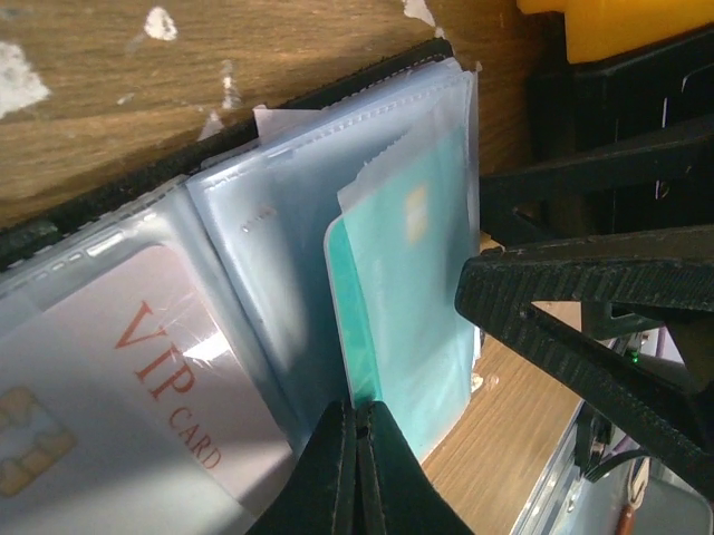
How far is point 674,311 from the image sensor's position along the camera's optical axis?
0.134m

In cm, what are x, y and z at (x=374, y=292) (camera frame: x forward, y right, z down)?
(8.4, 0.4, 0.4)

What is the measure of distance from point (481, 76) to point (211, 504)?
0.134 metres

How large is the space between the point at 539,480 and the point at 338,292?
266 millimetres

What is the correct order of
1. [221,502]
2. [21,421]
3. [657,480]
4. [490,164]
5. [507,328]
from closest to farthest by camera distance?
[21,421], [221,502], [507,328], [490,164], [657,480]

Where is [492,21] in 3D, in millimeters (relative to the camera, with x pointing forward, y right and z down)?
(135, 43, -78)

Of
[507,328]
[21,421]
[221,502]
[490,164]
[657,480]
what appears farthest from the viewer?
[657,480]

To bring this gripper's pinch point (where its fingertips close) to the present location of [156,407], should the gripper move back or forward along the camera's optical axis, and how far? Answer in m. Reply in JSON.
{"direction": "back", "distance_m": 0.033}

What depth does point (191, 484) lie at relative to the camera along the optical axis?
0.069m

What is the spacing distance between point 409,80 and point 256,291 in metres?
0.054

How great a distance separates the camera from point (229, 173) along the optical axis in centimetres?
6.6

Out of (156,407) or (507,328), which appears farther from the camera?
(507,328)

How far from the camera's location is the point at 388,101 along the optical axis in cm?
8.5

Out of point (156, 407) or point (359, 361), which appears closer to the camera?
point (156, 407)

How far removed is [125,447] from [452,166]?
82 millimetres

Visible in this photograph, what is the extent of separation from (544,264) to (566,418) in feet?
0.864

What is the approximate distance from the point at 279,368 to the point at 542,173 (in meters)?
0.095

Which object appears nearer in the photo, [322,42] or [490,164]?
[322,42]

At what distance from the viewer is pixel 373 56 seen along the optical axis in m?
0.097

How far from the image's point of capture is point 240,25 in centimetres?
7.2

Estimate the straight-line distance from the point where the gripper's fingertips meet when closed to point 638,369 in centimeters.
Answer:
6.7

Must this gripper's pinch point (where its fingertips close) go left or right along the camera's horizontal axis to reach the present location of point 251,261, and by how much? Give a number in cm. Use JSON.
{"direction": "left", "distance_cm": 1.8}

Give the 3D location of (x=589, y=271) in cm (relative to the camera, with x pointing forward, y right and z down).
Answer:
(8.5, 4.6, 0.0)

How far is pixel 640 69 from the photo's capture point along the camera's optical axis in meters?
0.119

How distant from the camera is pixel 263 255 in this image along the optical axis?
0.239ft

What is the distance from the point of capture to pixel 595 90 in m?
0.124

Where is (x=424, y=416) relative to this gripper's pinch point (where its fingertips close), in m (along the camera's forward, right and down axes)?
(0.022, 0.018, 0.004)
